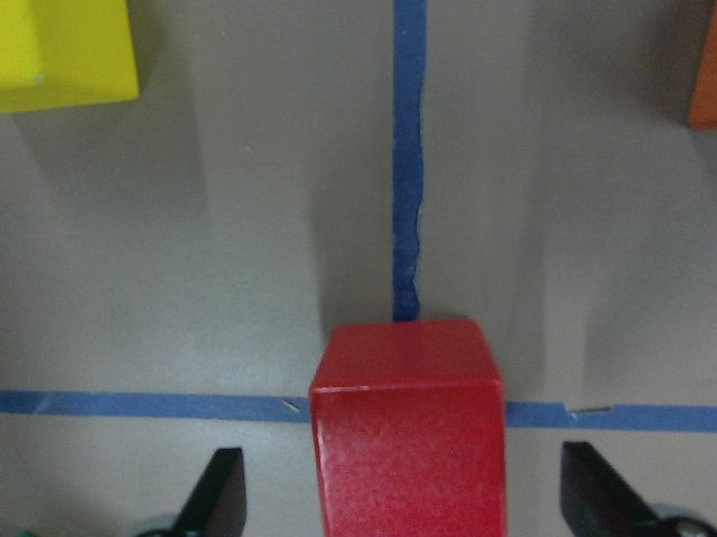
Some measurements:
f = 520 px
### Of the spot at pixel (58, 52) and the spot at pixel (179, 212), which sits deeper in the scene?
spot at pixel (179, 212)

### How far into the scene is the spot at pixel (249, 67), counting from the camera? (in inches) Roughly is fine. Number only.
6

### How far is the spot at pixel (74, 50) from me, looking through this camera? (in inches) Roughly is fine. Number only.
5

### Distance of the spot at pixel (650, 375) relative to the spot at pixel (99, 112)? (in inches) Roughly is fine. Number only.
8

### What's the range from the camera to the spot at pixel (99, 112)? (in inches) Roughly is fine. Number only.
7

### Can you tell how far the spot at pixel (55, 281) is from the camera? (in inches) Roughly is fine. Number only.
7

